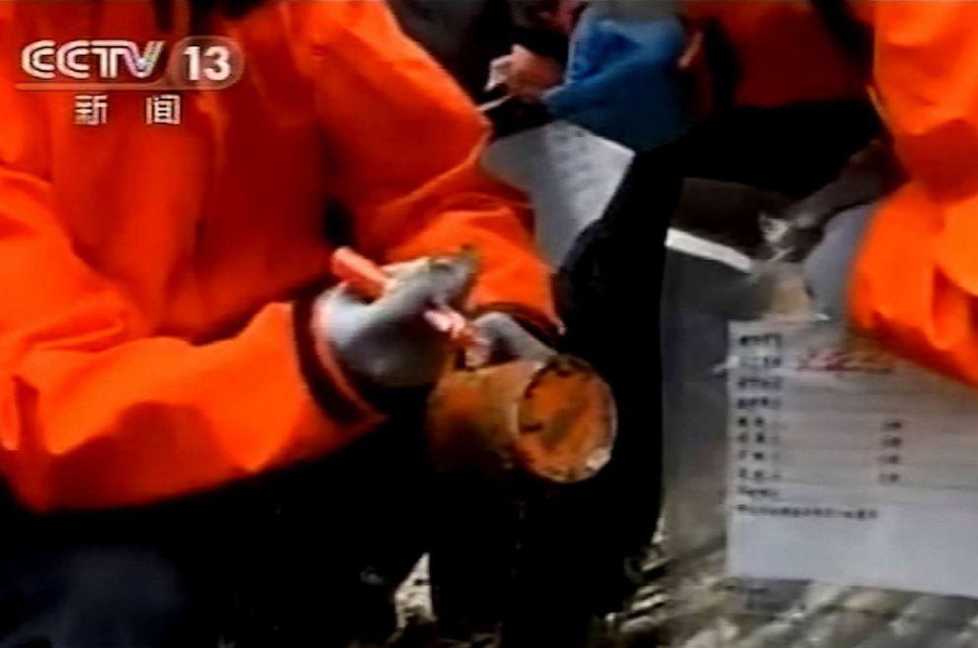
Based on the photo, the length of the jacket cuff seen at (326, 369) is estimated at 0.4 ft.
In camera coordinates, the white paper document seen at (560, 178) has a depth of 12.1 ft.
